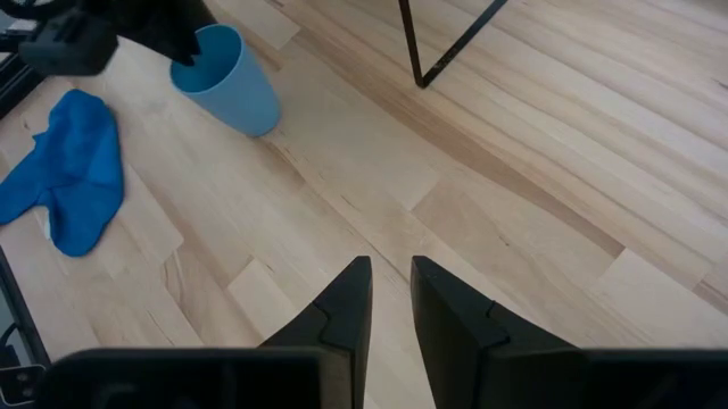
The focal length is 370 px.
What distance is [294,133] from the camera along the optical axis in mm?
415

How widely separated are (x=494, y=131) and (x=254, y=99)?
0.238m

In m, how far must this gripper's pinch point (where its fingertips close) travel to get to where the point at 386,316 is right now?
0.232

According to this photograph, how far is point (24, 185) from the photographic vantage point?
0.492 meters

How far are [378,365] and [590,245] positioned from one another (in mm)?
204

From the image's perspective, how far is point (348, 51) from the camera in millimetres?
434

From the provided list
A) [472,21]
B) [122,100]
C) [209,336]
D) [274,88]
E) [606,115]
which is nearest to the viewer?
[606,115]

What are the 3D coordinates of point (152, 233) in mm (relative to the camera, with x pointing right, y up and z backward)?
(-238, -30, -420)

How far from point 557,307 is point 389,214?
0.162 meters

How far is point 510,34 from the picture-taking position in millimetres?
388

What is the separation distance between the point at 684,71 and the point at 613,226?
0.536 ft

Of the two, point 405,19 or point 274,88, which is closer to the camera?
point 405,19

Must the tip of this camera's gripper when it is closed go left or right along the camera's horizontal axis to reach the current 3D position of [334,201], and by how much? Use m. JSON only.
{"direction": "left", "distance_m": 0.038}

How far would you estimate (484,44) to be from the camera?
0.392 meters

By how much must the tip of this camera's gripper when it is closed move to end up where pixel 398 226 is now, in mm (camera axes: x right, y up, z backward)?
(24, 0, -242)

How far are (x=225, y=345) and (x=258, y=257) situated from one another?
0.293ft

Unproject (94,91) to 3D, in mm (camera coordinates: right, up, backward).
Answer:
(-386, 167, -530)

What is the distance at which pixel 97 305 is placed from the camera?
408mm

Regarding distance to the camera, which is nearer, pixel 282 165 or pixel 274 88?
pixel 282 165

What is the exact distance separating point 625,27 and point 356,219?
322mm

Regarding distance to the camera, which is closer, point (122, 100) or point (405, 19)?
point (405, 19)

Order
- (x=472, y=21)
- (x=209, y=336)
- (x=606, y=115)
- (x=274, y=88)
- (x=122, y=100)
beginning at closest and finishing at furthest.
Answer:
(x=606, y=115), (x=209, y=336), (x=472, y=21), (x=274, y=88), (x=122, y=100)

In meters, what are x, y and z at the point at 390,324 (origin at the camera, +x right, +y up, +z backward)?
(0.025, -0.103, -0.324)

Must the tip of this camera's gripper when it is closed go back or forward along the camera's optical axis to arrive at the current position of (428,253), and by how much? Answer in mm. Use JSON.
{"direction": "forward", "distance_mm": 227}

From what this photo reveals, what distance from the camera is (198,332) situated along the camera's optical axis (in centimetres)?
36.7

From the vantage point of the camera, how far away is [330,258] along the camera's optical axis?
0.358 m

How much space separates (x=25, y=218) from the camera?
48.2 cm
